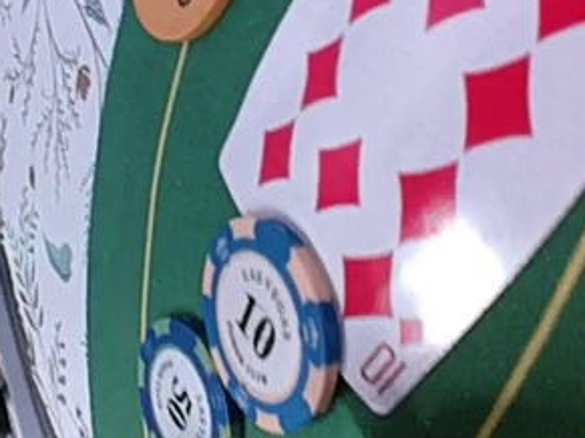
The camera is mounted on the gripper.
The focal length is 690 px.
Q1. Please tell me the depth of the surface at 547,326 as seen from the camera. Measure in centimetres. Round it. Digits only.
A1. 8

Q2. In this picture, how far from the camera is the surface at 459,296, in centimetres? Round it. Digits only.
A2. 9

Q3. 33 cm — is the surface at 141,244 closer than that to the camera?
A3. yes

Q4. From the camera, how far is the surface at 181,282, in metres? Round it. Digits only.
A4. 0.15

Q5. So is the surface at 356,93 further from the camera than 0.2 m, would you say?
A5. no

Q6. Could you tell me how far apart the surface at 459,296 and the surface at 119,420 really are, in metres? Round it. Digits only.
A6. 0.12

